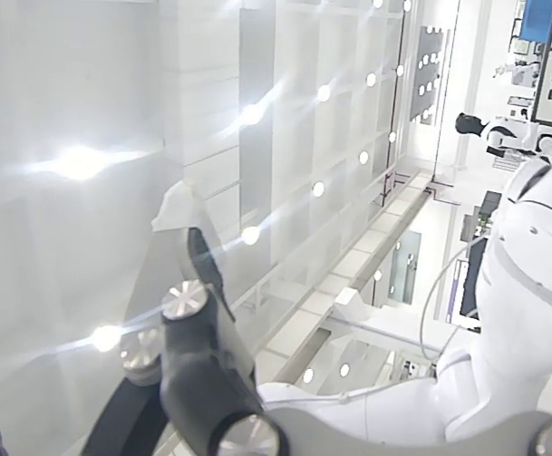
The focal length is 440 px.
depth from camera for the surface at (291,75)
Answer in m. 4.54 metres
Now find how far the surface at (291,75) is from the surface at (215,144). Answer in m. 1.22 metres
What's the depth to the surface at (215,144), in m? 4.03 metres
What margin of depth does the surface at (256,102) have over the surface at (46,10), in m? 1.76 metres
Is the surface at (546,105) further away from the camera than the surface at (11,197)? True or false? false
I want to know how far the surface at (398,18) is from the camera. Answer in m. 5.66 metres
